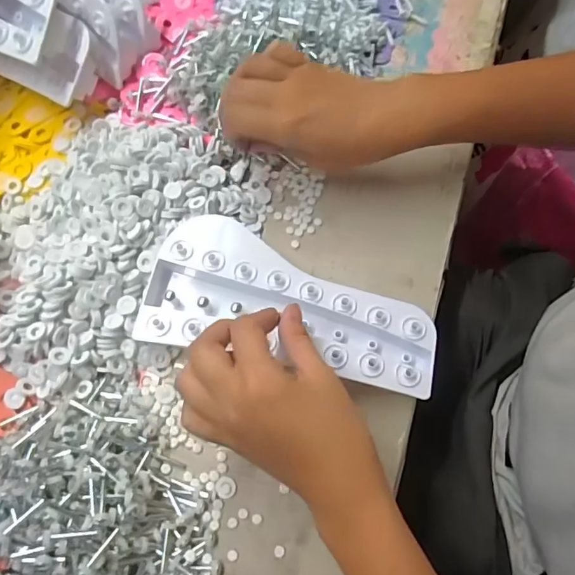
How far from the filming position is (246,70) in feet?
1.22

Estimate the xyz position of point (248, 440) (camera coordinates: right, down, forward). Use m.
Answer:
(-0.024, 0.094, 0.287)

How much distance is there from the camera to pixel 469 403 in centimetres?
44.0

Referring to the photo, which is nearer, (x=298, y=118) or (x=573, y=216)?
(x=298, y=118)

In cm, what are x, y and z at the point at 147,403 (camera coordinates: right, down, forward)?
(-11.2, 9.3, 37.7)

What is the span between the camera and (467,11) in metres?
0.52

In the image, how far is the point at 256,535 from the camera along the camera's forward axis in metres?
0.34

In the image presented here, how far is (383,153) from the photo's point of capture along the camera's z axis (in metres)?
0.38

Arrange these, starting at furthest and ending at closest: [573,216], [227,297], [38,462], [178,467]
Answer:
[573,216] → [227,297] → [178,467] → [38,462]

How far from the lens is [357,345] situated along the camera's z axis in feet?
1.22

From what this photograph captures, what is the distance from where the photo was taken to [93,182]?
40.3 cm

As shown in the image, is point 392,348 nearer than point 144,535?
No

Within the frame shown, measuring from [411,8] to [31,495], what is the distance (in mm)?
574

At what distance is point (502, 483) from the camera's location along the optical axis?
0.42 m

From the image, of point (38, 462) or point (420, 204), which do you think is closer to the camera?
point (38, 462)

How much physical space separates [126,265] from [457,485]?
34.3cm

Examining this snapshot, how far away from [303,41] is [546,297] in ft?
1.12

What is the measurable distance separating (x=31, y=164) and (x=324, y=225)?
277 mm

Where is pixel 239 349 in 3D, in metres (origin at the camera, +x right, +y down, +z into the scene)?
(-0.029, 0.038, 0.283)

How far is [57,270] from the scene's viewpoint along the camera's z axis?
14.58 inches

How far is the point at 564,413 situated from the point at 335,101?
0.927ft

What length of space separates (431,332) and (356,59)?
0.29m

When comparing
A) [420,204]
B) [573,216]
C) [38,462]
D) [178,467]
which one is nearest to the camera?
[38,462]
